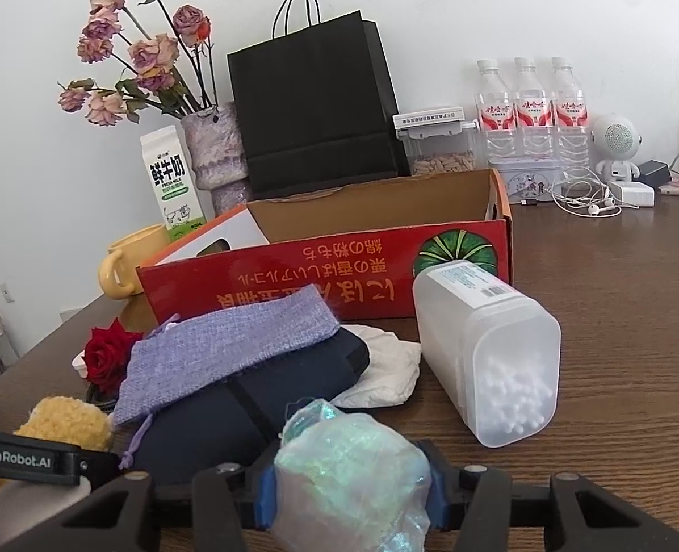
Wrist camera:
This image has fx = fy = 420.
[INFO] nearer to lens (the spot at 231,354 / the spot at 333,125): The spot at 231,354
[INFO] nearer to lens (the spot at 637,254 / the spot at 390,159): The spot at 637,254
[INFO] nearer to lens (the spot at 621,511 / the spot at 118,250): The spot at 621,511
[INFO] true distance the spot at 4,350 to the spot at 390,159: 187.5 cm
